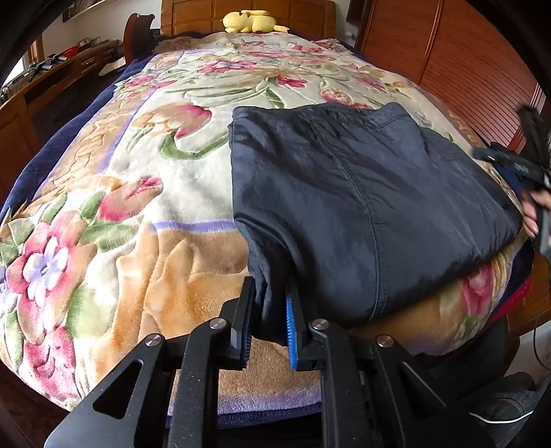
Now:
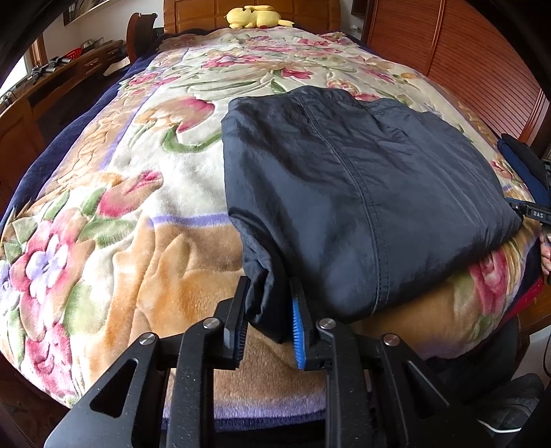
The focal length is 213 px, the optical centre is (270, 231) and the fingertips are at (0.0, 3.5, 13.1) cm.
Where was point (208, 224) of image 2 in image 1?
[210, 230]
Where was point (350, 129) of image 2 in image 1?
[354, 149]
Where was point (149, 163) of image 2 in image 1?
[148, 169]
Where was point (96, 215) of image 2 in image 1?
[97, 219]
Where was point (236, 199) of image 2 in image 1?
[244, 205]
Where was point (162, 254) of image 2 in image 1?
[166, 258]
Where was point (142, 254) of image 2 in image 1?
[146, 258]
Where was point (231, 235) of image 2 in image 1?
[232, 240]
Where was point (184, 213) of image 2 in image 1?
[186, 219]
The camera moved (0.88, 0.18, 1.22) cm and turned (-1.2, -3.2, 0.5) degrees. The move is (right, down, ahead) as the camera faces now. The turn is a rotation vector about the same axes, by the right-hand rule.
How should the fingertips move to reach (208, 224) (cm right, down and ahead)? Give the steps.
In image 1: (210, 230)
Lens distortion: small
With the camera's turn undone = (210, 230) rotated by (1.2, 3.2, -0.5) degrees = (223, 226)
Parallax in x = 223 - 208 = 15 px
Pixels from centre = 223 - 270 = -47 px
Depth = (focal length * move right - pixels from centre * move ahead) / parallax = (213 * 0.88 - (-47) * 1.22) / 15 = (187.44 - (-57.34)) / 15 = 244.78 / 15 = 16.3 cm
Right of the camera ≈ -4.9 cm
Down from the camera ≈ -0.5 cm
From the fingertips = (right, down, depth) - fingertips = (-4.9, -0.5, 16.3) - (0.0, 3.5, 13.1) = (-4.9, -4.0, 3.2) cm
If I closed now, would that point be between the fingertips? no
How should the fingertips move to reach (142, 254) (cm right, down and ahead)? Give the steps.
In image 1: (146, 258)
Lens distortion: too large to triangulate
Estimated depth ≈ 14.5 cm
Right of the camera ≈ -10.1 cm
Down from the camera ≈ 1.8 cm
From the fingertips = (right, down, depth) - fingertips = (-10.1, 1.8, 14.5) - (0.0, 3.5, 13.1) = (-10.1, -1.7, 1.4) cm
If I closed now, would that point be between the fingertips? no
